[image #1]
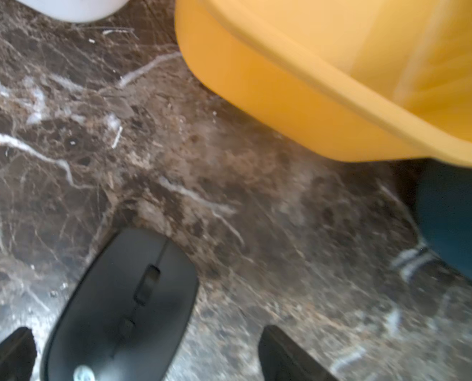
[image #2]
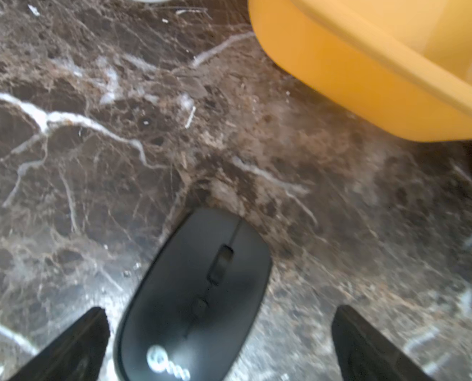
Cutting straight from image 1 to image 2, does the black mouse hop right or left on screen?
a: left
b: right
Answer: b
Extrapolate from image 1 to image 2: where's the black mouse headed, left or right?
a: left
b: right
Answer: b
